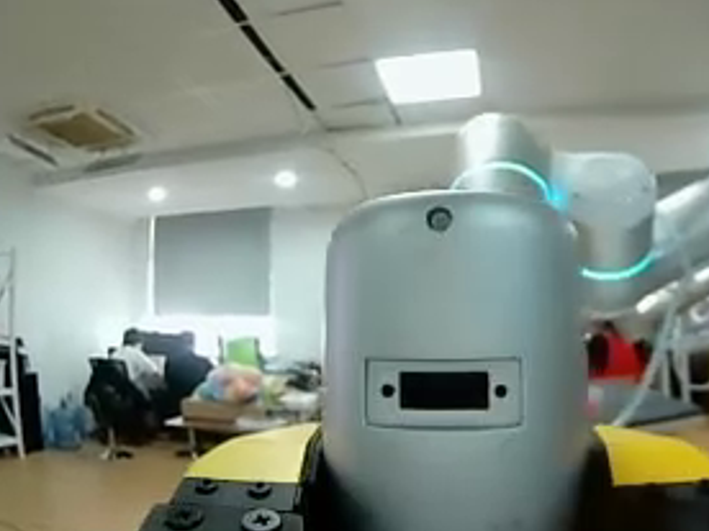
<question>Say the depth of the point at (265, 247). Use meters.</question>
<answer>Close to 5.586 meters.</answer>
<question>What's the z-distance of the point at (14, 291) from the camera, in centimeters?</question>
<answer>The depth is 412.1 centimeters.</answer>
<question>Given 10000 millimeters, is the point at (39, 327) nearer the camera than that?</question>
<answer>yes</answer>
